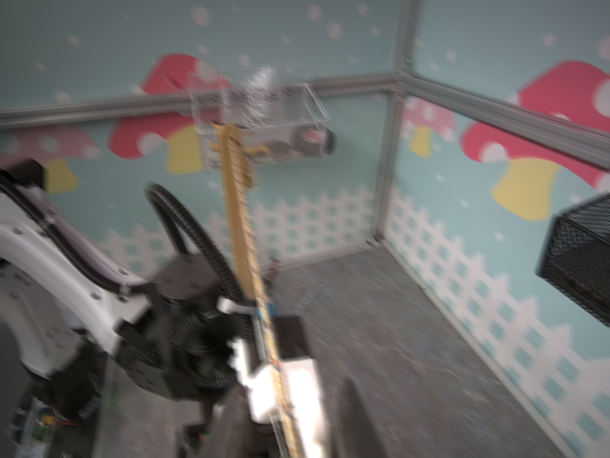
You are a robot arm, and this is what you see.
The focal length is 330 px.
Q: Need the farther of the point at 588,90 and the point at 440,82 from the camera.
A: The point at 440,82
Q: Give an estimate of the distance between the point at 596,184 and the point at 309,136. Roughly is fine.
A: Approx. 0.45 meters
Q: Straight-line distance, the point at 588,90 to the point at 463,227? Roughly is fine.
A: Approx. 0.31 meters
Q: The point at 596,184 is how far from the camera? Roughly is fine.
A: Approx. 0.49 meters
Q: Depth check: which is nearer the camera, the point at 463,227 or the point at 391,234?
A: The point at 463,227
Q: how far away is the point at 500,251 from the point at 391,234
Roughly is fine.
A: Approx. 0.35 meters
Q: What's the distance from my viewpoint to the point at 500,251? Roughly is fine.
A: Approx. 0.65 meters
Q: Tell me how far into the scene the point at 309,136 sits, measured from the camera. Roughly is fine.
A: Approx. 0.66 meters
